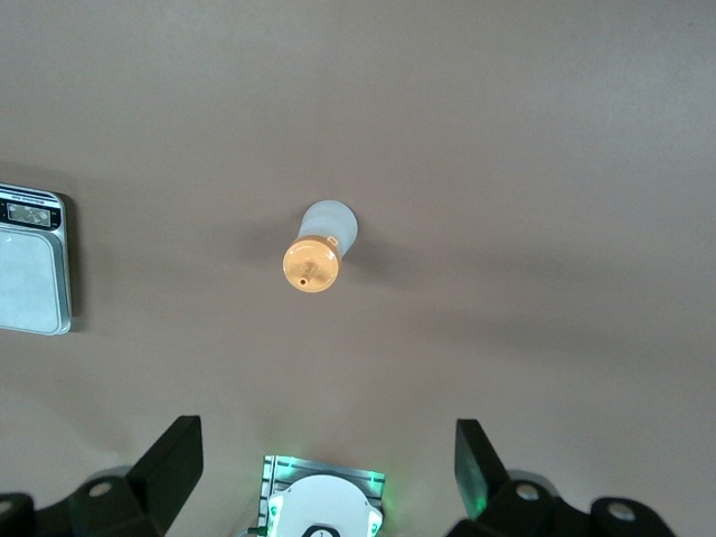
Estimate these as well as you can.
What is the distance between the camera and pixel [524, 519] (cm)? Digits only.
9.4

What's the depth of pixel [519, 141] in this frame (cm)? Digits only.
50.9

Of pixel [119, 232] and pixel [68, 394], which one is farther from the camera?
pixel [68, 394]

How much is the distance from pixel [68, 394] to pixel [159, 87] (cm)? Digits only.
48.9

Give me the range from the camera to pixel [159, 87]. [cm] Digits only.
51.0

How far is pixel [519, 141] located from pixel [524, 519] (cm)? Digits only.
48.8

distance from camera to pixel [24, 290] (cm)? Digits only.
56.9

Need depth of pixel [561, 177] from the camera. [cm] Digits only.
52.0

